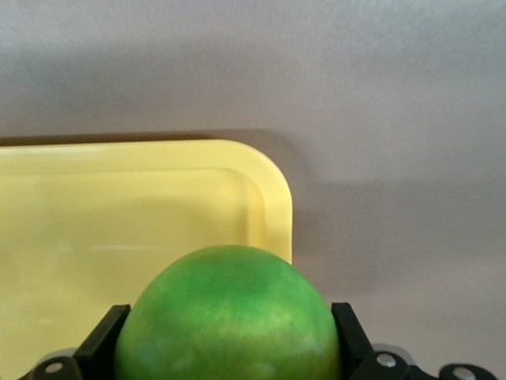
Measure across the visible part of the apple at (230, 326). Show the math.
Physical size ≈ 7.2 cm
Edges: (124, 326), (334, 326)
Size in the image = 334 − 124 = 210 px
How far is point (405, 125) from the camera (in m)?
0.204
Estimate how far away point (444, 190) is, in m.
0.218
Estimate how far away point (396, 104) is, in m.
0.200
